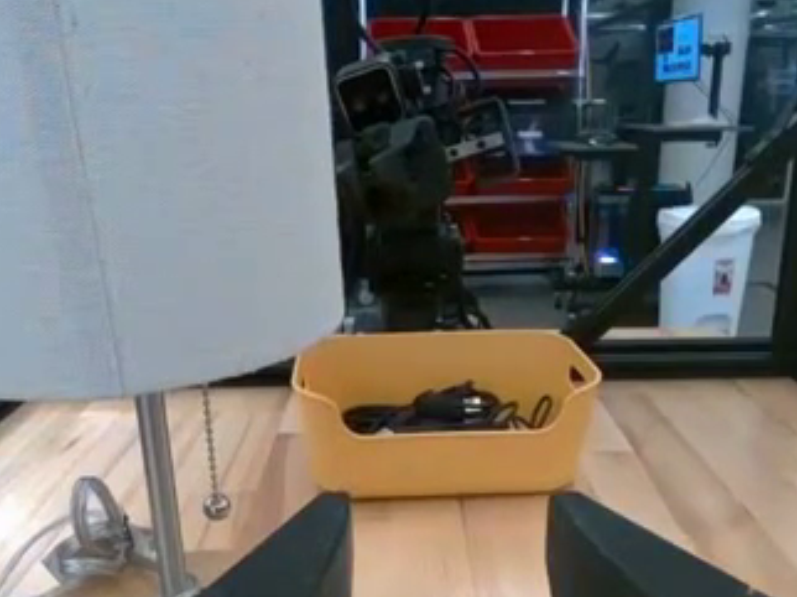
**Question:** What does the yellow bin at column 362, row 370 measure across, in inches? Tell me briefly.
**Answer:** The yellow bin at column 362, row 370 is roughly 7.4 inches across.

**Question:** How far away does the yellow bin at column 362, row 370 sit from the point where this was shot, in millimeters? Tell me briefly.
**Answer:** Looking through the camera, the yellow bin at column 362, row 370 is about 639 millimeters away.

